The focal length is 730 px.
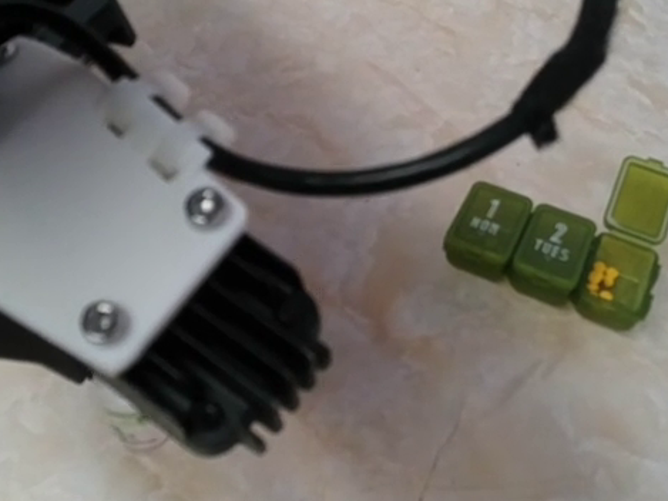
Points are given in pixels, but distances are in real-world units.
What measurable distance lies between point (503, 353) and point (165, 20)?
0.300 meters

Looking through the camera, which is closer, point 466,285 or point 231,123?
point 466,285

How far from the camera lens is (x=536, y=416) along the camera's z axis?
274 mm

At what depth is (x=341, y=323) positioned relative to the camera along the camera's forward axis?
0.301 metres

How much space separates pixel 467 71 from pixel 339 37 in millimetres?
82

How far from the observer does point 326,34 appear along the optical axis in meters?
0.435

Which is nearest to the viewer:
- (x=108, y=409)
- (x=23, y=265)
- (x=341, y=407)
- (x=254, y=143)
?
(x=23, y=265)

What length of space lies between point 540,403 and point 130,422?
156 millimetres

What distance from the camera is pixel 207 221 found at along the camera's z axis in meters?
0.117

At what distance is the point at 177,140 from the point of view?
0.122 meters

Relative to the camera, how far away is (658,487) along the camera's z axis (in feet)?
0.837

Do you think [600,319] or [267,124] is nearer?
[600,319]

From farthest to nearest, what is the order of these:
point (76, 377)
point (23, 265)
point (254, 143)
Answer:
1. point (254, 143)
2. point (76, 377)
3. point (23, 265)

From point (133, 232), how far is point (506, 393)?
20.2 cm

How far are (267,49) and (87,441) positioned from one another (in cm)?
25.8

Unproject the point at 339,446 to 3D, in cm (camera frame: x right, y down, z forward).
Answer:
(0.2, 7.3, 26.6)

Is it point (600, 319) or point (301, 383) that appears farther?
point (600, 319)

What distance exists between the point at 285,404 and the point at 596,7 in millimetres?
84

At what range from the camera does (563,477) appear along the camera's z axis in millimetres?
258

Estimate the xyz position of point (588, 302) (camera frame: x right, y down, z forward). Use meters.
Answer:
(0.105, 0.022, 0.290)

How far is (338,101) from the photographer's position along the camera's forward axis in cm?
39.4

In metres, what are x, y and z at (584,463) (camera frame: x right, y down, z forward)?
(0.095, 0.081, 0.262)

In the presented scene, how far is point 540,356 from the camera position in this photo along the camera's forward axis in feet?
0.958
